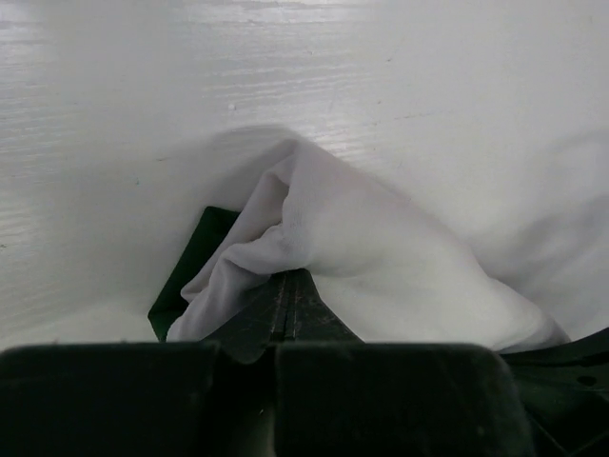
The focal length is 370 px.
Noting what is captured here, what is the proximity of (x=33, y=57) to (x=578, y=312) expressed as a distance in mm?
447

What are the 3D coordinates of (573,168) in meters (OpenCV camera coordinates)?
(0.175, -0.043, 0.242)

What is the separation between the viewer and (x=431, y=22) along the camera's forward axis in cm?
15.0

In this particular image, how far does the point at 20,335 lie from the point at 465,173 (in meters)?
0.212

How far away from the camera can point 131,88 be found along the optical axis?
0.115 m

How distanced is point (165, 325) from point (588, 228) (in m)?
0.314

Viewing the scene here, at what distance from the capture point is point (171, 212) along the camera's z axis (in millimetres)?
139

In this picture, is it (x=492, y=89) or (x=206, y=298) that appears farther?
(x=492, y=89)

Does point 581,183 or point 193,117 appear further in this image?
point 581,183

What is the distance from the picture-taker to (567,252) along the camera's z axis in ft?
0.964

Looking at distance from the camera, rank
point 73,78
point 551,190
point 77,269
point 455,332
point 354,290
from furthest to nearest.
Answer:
point 551,190
point 455,332
point 354,290
point 77,269
point 73,78

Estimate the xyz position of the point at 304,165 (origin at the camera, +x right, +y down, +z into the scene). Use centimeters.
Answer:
(-0.1, -2.6, 14.3)

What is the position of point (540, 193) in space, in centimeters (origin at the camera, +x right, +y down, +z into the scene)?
(15.2, -2.6, 24.0)

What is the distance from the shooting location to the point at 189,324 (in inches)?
5.40

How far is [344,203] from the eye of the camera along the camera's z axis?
0.486ft

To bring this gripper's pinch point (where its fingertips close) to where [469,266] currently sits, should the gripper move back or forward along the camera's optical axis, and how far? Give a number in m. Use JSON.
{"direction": "forward", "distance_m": 0.049}

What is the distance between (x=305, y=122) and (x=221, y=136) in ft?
0.111

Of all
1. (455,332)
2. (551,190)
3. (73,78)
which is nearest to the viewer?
(73,78)

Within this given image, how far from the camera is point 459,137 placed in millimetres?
185

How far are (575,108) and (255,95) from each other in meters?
0.195

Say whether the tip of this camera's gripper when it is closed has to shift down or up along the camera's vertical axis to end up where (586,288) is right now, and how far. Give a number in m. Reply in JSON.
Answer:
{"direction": "down", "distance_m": 0.035}

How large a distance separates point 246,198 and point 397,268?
7.7 centimetres

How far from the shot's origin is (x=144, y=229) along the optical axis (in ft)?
0.450

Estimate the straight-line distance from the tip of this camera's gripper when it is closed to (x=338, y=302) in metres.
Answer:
0.032

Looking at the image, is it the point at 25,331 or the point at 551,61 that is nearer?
the point at 25,331

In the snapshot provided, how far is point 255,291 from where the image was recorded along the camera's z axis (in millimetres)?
140

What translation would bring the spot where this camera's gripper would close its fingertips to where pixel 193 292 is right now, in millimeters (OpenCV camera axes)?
(-39, 7, -3)
